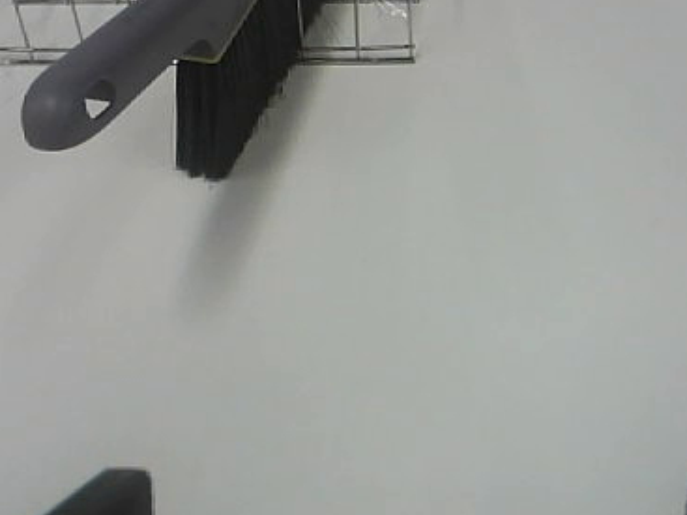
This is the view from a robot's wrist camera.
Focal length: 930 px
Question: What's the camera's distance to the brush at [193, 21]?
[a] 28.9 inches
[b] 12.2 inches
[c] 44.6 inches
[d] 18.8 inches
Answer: [d]

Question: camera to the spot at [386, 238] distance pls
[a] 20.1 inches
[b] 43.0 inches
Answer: [a]

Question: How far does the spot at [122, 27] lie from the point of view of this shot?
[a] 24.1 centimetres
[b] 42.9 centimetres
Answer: [b]

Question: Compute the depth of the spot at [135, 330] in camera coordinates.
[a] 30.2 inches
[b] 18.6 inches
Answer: [b]

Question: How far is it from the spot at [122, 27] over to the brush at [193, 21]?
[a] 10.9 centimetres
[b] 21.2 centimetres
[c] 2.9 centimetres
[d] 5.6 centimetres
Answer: [d]

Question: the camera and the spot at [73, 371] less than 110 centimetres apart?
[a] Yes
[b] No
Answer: [a]

